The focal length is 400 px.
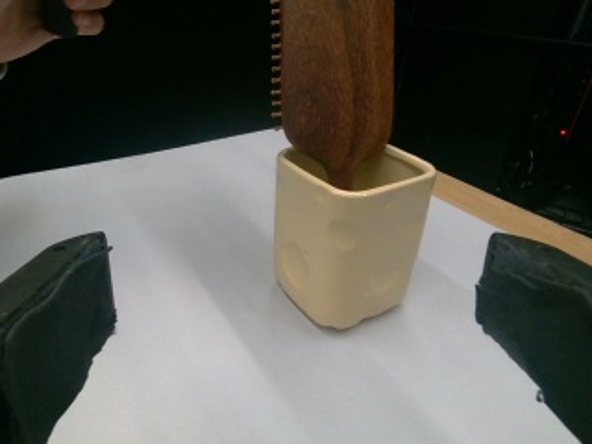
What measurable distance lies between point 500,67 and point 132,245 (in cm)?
140.5

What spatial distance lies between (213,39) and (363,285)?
2.246ft

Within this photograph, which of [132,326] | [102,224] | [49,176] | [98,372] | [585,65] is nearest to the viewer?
[98,372]

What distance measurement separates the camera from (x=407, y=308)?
1.013ft

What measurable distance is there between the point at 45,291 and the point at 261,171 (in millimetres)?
447

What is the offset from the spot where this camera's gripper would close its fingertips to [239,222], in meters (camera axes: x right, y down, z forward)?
(-0.056, -0.006, 0.287)

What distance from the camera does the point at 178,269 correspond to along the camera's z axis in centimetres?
33.3

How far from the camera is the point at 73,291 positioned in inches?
2.74

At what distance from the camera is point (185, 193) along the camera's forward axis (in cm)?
44.8

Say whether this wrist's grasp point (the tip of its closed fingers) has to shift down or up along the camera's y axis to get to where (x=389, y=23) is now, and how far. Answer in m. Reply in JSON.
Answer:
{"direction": "up", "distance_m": 0.128}

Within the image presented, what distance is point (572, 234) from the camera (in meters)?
0.45

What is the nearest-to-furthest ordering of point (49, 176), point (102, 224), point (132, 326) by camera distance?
point (132, 326), point (102, 224), point (49, 176)

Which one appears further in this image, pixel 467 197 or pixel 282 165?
pixel 467 197

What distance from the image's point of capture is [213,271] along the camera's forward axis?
0.33 m

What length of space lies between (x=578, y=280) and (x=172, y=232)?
0.35 metres

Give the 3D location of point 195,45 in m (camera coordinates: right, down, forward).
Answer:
(-0.196, -0.342, 0.760)

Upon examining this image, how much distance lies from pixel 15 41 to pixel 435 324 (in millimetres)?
360

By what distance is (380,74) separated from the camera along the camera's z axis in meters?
0.25

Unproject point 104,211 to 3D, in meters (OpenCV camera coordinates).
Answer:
(-0.200, -0.011, 0.403)

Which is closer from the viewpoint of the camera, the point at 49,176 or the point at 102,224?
the point at 102,224

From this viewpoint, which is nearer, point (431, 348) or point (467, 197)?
point (431, 348)

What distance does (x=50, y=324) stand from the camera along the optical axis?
6.3cm

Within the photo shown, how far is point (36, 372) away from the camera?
0.06m

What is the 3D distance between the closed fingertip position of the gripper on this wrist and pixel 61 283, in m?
0.06

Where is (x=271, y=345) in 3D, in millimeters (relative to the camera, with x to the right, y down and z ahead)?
(-17, 83, 270)

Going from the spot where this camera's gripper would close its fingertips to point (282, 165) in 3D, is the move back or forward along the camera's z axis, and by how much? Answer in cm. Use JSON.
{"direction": "forward", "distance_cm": 14.8}

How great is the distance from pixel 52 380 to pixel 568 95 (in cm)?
199.1
